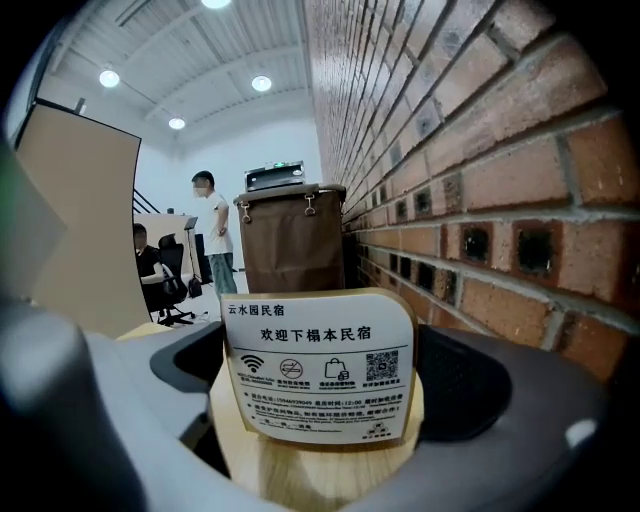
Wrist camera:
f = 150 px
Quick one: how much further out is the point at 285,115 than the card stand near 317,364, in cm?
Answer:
364.5cm
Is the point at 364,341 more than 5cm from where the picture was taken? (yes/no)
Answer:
yes
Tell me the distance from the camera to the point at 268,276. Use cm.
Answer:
50.0cm
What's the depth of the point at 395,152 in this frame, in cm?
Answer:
26.3cm
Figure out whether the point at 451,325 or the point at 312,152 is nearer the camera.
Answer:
the point at 451,325
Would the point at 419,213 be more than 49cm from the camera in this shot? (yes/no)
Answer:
no
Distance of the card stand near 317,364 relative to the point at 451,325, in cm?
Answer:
21.3cm
